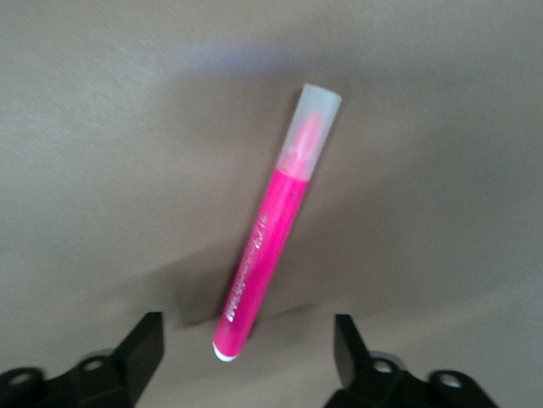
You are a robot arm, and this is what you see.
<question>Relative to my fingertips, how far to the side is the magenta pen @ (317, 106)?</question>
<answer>2.8 centimeters right</answer>
